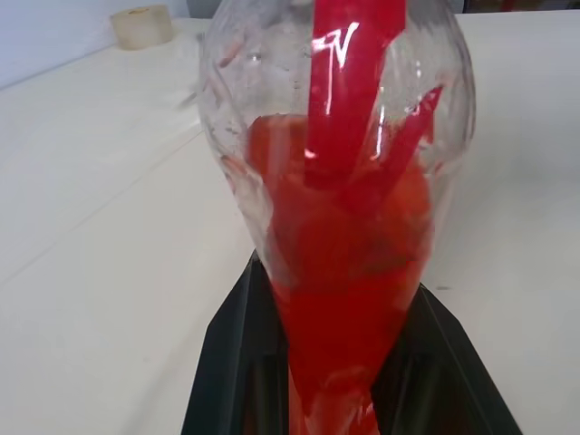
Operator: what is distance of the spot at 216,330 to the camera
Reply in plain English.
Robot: Looking through the camera, the spot at 216,330 is about 6.5 cm away.
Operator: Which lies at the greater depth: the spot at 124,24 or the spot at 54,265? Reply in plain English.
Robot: Seen from the camera, of the spot at 124,24 and the spot at 54,265 the further one is the spot at 124,24.
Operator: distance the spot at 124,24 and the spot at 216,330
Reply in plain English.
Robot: Going straight from the spot at 124,24 to the spot at 216,330 covers 65.5 cm.
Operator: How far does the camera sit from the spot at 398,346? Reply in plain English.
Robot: The depth of the spot at 398,346 is 6.5 cm.
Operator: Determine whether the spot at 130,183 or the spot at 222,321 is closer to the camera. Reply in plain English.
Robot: Between the spot at 222,321 and the spot at 130,183, the nearer to the camera turns out to be the spot at 222,321.
